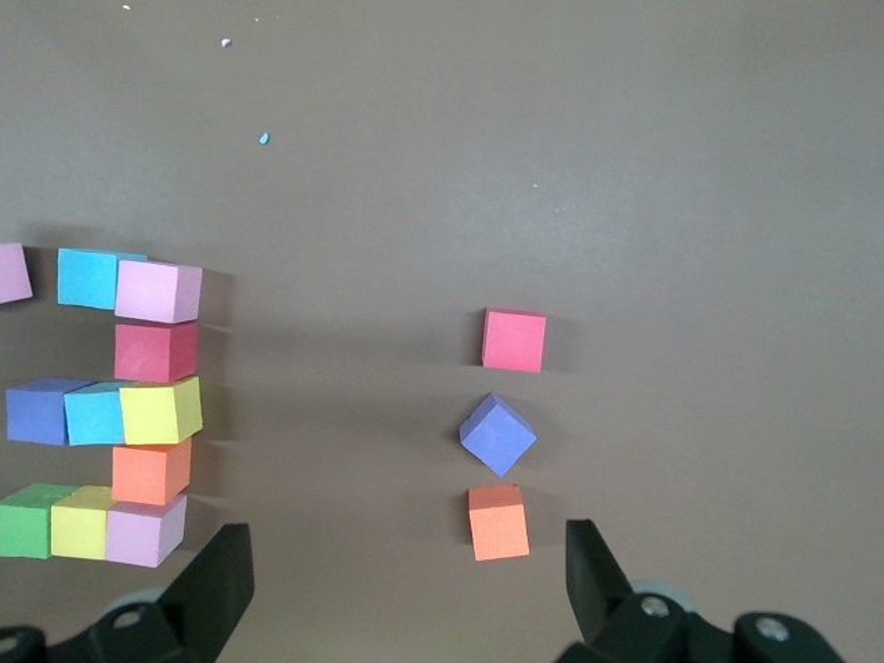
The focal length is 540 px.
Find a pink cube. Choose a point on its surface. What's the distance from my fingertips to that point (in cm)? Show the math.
Where the fingertips would meet: pixel (410, 528), depth ~ 16.4 cm
Pink cube: pixel (14, 270), depth ~ 57.3 cm
Forward = object depth - fingertip depth = 57.3 - 16.4 = 40.9 cm
Right of the fingertips ~ -45.6 cm
Down from the fingertips ~ -12.9 cm
Distance = sqrt(forward**2 + right**2 + down**2) = sqrt(40.9**2 + (-45.6)**2 + (-12.9)**2) = 62.6 cm
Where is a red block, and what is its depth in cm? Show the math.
Location: (155, 351)
Opposite edges: (156, 323), (156, 381)
Span in pixels = 381 - 323 = 58 px
Actual span ~ 6.2 cm
Distance from the camera = focal length * actual span / span in pixels = 540 * 6.2 / 58 = 57.7 cm
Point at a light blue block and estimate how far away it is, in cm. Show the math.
Location: (87, 272)
Opposite edges: (97, 308), (103, 252)
Span in pixels = sqrt((103 - 97)**2 + (308 - 252)**2) = 56 px
Actual span ~ 5.9 cm
Distance from the camera = focal length * actual span / span in pixels = 540 * 5.9 / 56 = 56.9 cm
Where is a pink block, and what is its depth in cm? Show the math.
Location: (514, 332)
Opposite edges: (483, 337), (544, 343)
Span in pixels = sqrt((544 - 483)**2 + (343 - 337)**2) = 61 px
Actual span ~ 6.3 cm
Distance from the camera = focal length * actual span / span in pixels = 540 * 6.3 / 61 = 55.8 cm
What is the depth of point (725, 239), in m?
0.595
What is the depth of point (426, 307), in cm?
61.1
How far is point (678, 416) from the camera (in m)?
0.621
